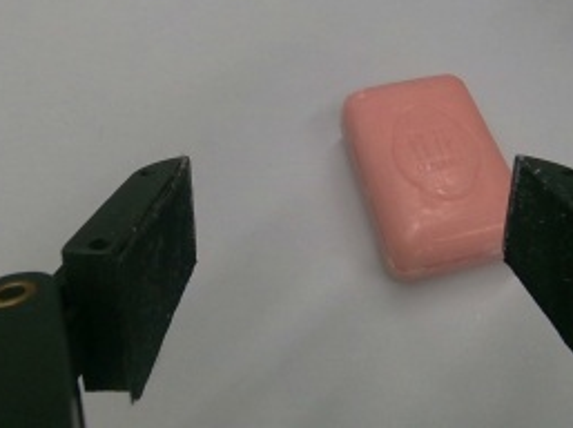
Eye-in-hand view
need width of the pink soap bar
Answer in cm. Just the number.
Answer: 5.2
